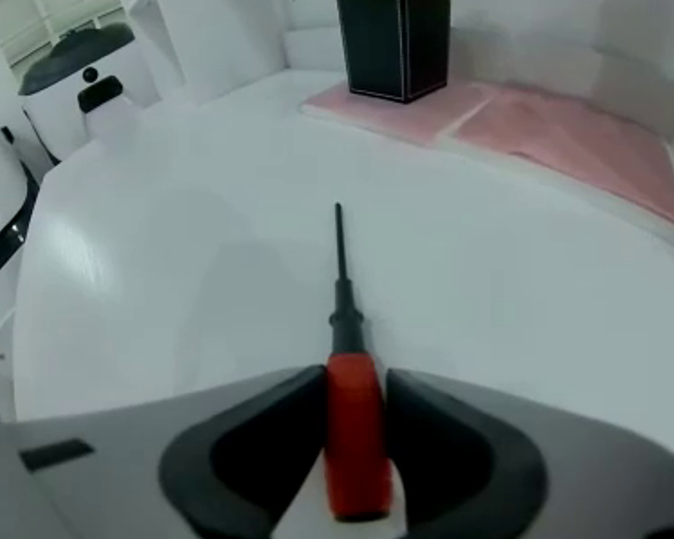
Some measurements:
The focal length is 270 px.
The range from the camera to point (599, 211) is 13.9 centimeters.
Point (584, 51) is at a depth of 18.6 centimeters.
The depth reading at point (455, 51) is 29.8 centimeters.
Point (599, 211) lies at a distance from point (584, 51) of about 24.6 centimeters.
